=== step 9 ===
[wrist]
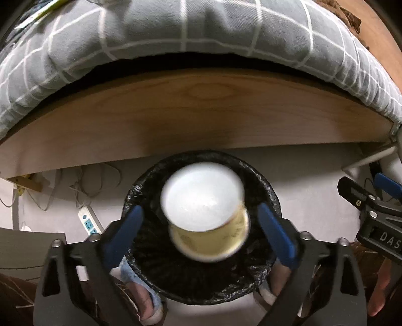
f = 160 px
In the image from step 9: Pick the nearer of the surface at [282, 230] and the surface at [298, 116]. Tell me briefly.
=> Should be the surface at [282, 230].
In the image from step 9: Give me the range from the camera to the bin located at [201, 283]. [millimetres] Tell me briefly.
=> 236mm.
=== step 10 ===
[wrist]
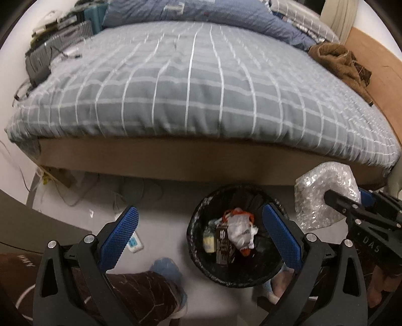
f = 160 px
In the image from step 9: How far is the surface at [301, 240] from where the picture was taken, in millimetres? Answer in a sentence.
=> It's about 64mm away.
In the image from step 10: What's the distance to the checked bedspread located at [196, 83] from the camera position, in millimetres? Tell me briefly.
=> Looks like 199mm.
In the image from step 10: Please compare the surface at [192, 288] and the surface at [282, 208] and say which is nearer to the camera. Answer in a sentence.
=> The closer one is the surface at [282, 208].
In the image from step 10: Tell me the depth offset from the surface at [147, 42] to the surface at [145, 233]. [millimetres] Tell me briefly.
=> by 244mm
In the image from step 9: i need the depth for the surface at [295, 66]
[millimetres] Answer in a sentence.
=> The depth is 94mm.
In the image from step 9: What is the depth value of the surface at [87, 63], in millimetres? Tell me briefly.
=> Maybe 65mm.
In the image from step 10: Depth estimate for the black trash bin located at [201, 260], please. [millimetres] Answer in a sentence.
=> That's 317mm.
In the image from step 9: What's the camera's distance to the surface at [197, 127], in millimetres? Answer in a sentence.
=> The surface at [197, 127] sits about 207mm away.
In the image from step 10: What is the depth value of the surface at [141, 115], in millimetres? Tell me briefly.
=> Close to 205mm.
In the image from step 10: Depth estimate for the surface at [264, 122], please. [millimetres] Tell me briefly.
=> Maybe 205mm.
